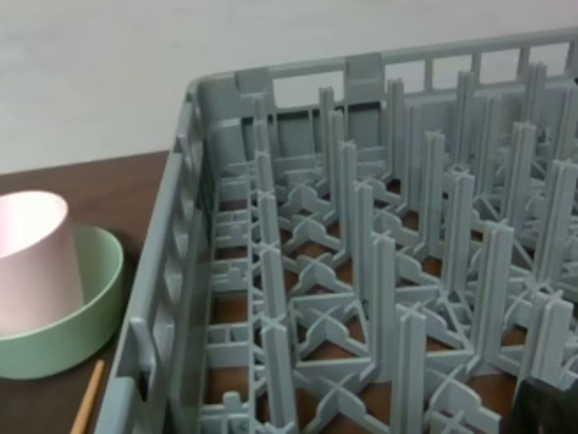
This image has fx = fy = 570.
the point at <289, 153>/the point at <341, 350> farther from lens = point at <289, 153>
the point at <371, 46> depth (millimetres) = 588
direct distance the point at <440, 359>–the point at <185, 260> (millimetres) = 143
